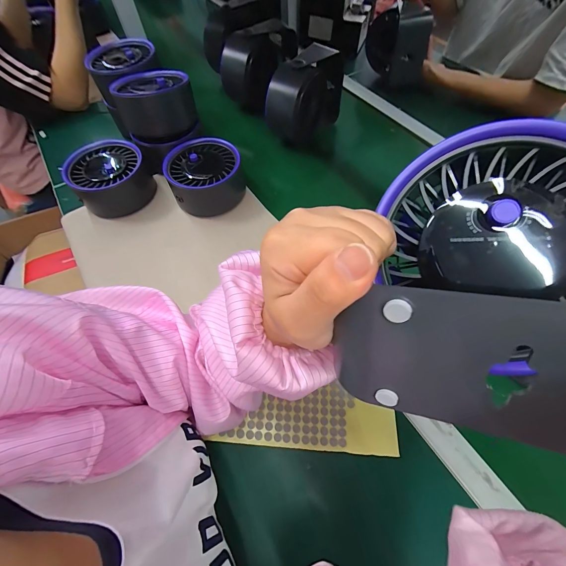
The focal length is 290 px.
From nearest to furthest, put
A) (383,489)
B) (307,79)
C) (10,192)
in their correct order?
(383,489) → (307,79) → (10,192)

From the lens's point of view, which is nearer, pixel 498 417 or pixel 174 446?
pixel 498 417

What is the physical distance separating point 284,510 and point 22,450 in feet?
0.950

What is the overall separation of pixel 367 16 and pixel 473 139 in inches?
39.46

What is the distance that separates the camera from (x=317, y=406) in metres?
0.386

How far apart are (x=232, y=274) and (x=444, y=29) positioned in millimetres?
1128

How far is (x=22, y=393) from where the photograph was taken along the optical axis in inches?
6.47

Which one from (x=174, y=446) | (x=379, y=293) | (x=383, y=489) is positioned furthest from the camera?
(x=383, y=489)

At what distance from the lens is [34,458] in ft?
0.492

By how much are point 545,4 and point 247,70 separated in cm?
65.3

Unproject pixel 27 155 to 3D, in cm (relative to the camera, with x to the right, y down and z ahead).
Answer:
(-76.9, -38.4, 87.6)

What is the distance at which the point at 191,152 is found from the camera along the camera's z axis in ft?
1.835

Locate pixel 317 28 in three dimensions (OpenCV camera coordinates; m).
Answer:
(0.101, -0.753, 0.864)

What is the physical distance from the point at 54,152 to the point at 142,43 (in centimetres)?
37.1

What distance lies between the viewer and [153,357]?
26.3cm

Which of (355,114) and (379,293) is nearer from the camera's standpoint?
(379,293)

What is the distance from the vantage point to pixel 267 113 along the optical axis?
63.7cm

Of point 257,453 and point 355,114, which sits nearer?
point 257,453

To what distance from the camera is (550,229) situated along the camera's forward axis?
155mm

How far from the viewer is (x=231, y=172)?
526 millimetres

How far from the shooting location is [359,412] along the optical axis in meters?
0.381

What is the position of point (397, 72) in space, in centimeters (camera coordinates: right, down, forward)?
(30.2, -55.5, 76.9)

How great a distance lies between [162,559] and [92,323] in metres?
0.162
